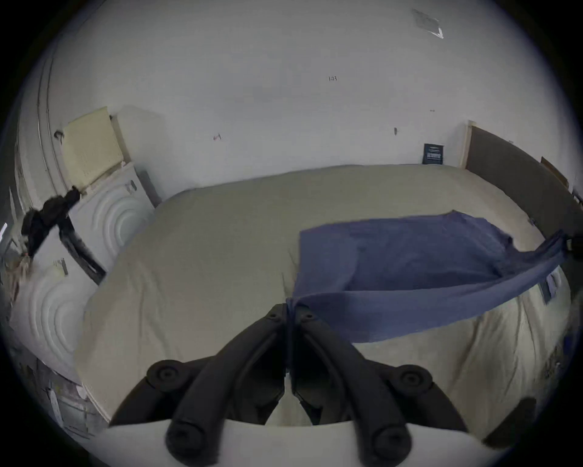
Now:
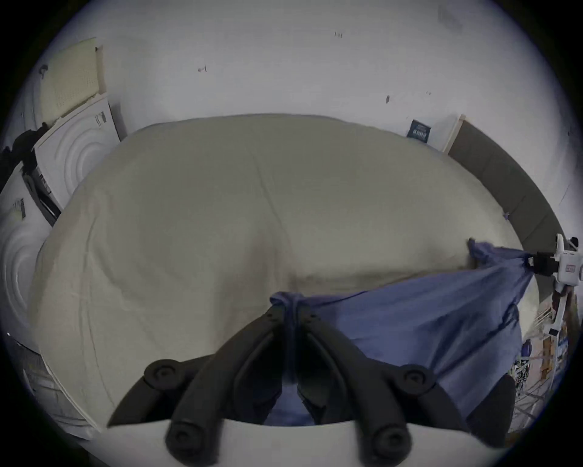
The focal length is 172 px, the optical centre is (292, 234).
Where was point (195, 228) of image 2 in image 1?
[235, 313]
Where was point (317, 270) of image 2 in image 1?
hidden
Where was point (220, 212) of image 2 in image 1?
[255, 298]
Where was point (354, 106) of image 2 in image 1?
[365, 147]
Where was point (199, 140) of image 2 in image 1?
[228, 215]
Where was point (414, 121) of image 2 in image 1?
[425, 145]
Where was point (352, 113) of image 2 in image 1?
[365, 155]
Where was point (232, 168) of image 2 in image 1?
[260, 250]
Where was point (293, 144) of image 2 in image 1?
[312, 213]
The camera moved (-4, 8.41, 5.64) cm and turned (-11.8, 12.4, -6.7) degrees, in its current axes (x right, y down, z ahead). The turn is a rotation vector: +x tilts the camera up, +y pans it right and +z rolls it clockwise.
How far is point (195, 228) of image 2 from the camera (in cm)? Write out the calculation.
Match in image 1: (235, 313)
Lens distortion: too large to triangulate
Depth ≈ 24.1 cm
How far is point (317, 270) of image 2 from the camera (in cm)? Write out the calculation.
Match in image 1: hidden, so can't triangulate
Depth ≈ 21.9 cm
